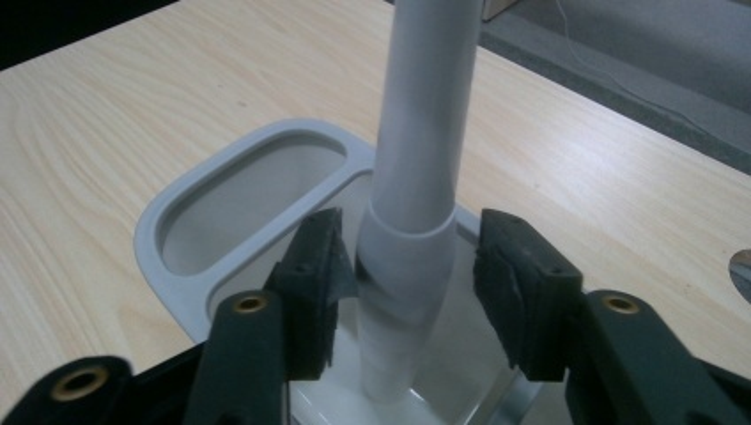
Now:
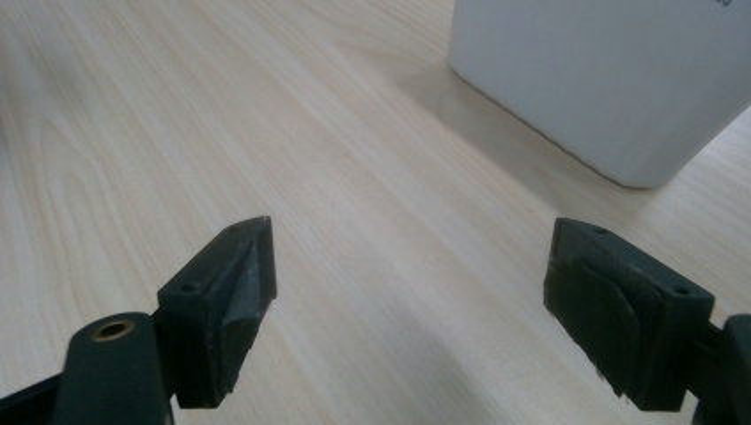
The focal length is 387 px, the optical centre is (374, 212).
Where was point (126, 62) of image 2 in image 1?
out of view
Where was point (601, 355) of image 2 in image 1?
on the gripper
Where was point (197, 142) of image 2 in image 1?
out of view
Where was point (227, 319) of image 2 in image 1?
on the gripper
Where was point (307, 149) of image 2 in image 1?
out of view
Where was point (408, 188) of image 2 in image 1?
out of view
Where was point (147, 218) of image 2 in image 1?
out of view
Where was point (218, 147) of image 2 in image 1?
out of view
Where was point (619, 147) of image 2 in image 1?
out of view
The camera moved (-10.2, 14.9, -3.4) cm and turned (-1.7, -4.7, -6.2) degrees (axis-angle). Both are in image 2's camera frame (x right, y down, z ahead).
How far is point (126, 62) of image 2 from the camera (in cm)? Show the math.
In image 1: out of view, so can't triangulate
Estimated depth ≈ 24.7 cm
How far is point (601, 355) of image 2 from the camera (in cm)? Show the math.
In image 1: it moves with the camera, so can't triangulate
Estimated depth ≈ 7.9 cm
